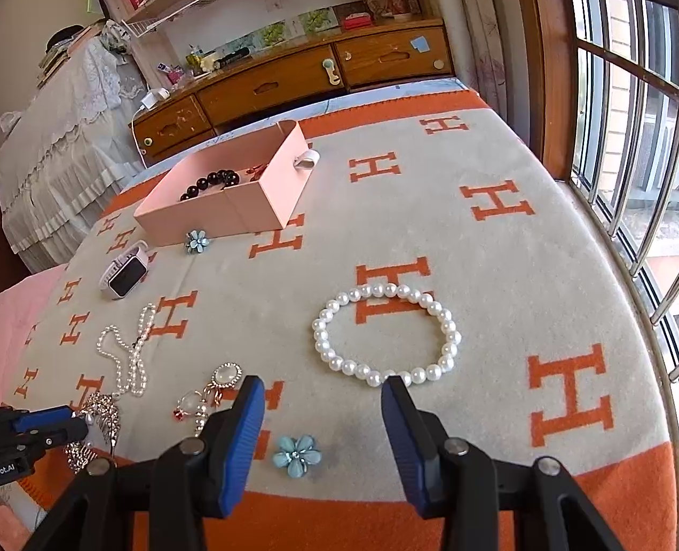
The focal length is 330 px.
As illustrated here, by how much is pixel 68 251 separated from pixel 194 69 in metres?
1.19

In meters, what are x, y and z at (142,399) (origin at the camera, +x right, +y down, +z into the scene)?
(-0.139, 0.086, 0.188)

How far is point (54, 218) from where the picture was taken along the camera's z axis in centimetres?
121.4

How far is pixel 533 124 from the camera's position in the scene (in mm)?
692

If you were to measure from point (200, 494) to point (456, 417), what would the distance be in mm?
115

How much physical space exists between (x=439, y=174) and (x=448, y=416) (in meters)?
0.20

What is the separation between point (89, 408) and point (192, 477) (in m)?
0.23

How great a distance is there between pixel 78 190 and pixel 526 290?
166.5 centimetres

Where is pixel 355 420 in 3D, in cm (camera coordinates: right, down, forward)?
(0.8, 7.0, 14.6)

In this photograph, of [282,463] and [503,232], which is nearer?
[282,463]

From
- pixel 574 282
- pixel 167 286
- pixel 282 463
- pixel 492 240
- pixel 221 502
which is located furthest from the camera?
pixel 167 286

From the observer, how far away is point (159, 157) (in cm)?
111.0

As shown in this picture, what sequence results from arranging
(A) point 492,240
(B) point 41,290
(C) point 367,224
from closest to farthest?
(A) point 492,240
(C) point 367,224
(B) point 41,290

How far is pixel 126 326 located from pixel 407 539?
27.5 centimetres

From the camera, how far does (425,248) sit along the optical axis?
0.683 ft

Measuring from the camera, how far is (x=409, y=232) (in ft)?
0.73

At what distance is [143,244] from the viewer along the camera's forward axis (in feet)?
1.04

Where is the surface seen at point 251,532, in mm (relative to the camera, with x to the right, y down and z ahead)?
(-41, 123, 116)

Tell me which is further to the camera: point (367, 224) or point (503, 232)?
point (367, 224)

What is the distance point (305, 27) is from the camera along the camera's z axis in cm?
116.1

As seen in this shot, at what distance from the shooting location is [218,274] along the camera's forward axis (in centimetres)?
25.3

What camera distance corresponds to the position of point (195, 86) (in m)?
0.92

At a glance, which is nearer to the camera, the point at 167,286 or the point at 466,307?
the point at 466,307
